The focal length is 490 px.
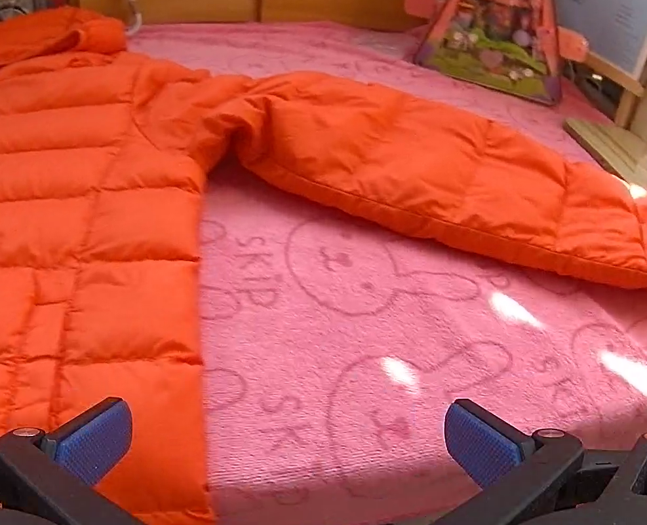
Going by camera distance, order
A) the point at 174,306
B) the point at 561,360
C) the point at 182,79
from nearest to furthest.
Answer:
the point at 174,306, the point at 561,360, the point at 182,79

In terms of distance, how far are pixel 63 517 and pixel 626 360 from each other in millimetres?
280

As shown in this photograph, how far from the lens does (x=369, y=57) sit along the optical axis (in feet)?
1.742

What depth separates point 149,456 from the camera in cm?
15.3

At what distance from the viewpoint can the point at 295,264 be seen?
0.860ft

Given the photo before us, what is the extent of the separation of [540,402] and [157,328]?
178mm

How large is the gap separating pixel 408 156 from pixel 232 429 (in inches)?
7.92

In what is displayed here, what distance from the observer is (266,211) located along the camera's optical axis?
292 mm

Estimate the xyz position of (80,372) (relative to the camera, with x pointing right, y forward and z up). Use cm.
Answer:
(-9.1, 16.6, -4.1)

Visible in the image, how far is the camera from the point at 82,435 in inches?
3.65

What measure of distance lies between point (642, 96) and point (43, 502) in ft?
2.113

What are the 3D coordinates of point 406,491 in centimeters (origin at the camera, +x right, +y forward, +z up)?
(3.6, 19.1, -9.7)

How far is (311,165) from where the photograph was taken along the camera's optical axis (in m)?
0.283

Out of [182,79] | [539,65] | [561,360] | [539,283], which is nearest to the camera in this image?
[561,360]

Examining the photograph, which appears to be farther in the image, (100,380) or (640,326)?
(640,326)

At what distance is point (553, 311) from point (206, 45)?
1.520 ft

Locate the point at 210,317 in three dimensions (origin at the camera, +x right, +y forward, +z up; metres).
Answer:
(-0.053, 0.228, -0.026)

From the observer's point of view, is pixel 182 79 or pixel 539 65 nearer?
pixel 182 79

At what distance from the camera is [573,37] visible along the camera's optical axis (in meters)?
0.471

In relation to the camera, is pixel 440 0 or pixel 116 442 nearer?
pixel 116 442

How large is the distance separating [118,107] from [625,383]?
37.3 centimetres

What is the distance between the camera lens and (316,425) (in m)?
0.193

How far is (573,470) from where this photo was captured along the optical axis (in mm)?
78
